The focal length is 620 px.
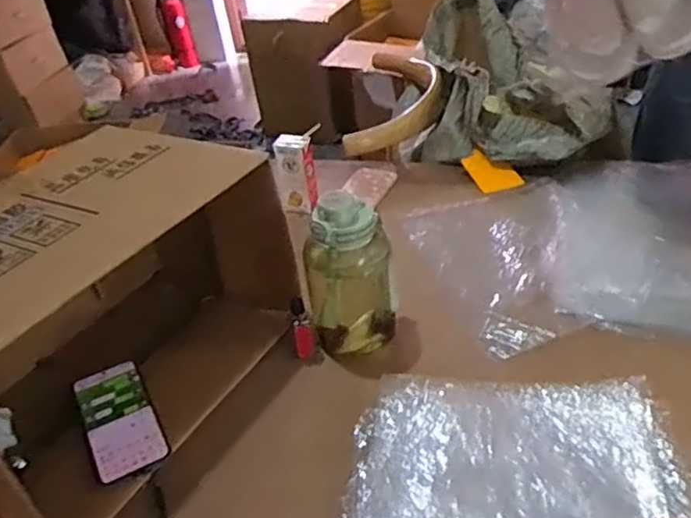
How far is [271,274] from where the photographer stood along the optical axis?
0.869m

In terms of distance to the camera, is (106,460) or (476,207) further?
(476,207)

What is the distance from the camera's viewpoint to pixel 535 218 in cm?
104.8

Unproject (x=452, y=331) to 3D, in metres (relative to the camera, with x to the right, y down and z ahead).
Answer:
(0.150, 0.101, 0.847)

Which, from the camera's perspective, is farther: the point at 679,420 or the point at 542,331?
the point at 542,331

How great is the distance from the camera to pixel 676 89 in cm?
116.9

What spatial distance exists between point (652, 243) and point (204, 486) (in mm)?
728

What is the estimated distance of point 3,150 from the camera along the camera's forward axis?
2.241 m

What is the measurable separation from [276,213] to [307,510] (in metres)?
0.359

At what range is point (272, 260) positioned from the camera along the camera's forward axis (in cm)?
85.8

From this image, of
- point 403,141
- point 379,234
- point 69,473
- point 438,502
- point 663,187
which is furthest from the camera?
point 403,141

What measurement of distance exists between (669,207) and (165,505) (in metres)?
0.874

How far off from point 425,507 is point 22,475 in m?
0.444

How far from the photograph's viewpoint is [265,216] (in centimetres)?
80.5

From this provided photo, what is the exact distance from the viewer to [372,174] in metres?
1.227

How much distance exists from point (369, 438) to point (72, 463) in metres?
0.323

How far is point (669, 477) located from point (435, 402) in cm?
25.9

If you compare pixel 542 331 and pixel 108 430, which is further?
pixel 542 331

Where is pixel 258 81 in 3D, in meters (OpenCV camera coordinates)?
(-0.368, -0.771, 2.771)

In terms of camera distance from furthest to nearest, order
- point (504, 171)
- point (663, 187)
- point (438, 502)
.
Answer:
point (504, 171)
point (663, 187)
point (438, 502)

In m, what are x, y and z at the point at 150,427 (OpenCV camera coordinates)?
(-0.219, 0.192, 0.731)

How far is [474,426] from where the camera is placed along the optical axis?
69.3cm

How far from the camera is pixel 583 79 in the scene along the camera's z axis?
2.873ft
